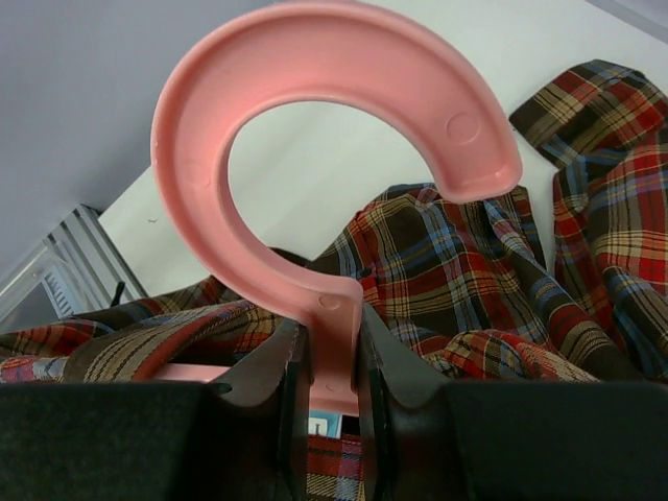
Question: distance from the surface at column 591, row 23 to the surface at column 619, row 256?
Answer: 32.9 centimetres

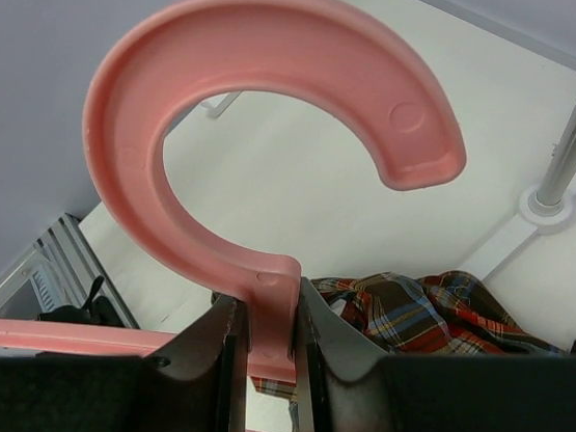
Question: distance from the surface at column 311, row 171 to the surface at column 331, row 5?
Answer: 56.5 centimetres

